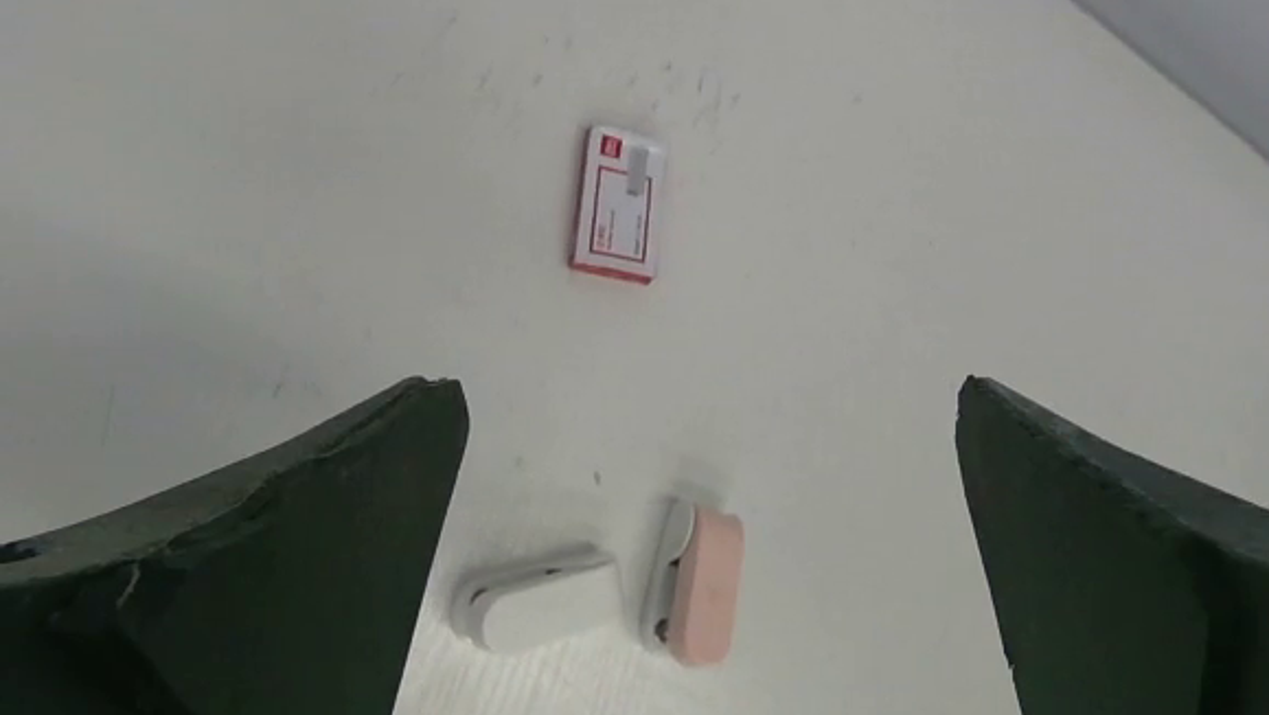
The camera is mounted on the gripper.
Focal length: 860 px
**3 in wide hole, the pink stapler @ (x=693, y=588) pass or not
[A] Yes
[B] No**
A

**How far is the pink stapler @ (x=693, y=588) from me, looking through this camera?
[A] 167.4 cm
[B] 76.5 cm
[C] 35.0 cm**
C

